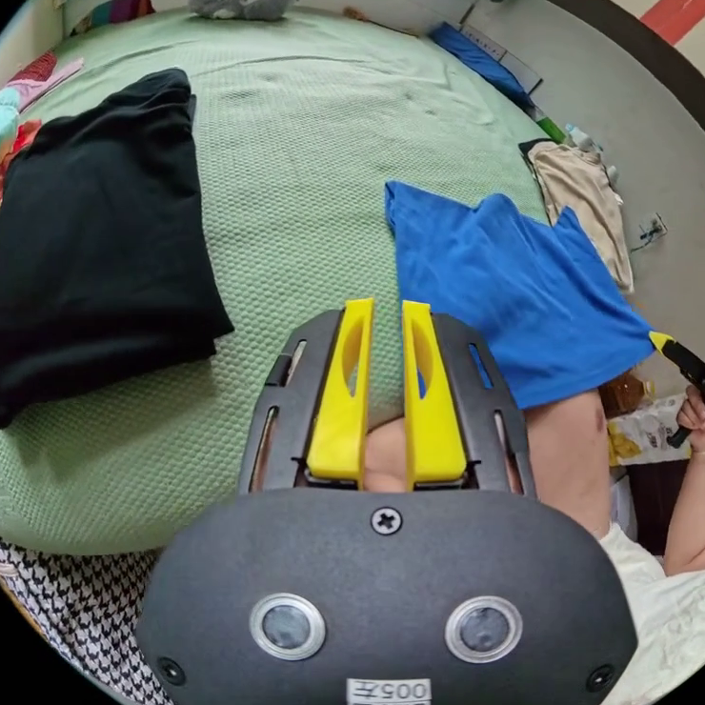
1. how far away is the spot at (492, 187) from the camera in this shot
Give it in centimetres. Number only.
35.3
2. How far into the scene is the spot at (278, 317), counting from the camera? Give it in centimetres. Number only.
22.8
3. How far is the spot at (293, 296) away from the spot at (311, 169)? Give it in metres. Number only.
0.166
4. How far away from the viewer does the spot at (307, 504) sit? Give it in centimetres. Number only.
5.5
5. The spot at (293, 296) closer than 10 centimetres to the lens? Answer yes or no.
no
